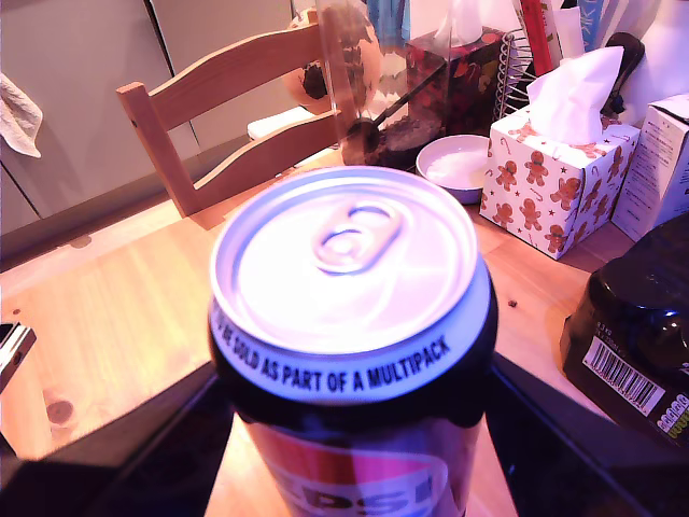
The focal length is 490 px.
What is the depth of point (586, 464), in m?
0.08
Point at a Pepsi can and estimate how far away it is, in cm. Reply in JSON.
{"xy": [352, 320], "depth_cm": 8.1}
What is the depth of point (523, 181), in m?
0.52
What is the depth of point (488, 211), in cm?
59.0
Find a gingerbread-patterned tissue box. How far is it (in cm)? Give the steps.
Position in the image: (551, 191)
Edge pixels: (489, 155), (615, 200)
Apparent size = √((615 - 489)² + (200 - 155)²) = 134 px
Actual size ≈ 14.6 cm
Depth = focal length · actual size / apparent size = 490 · 14.6 / 134 = 53.4 cm
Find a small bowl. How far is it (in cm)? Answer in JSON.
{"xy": [453, 162], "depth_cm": 65.6}
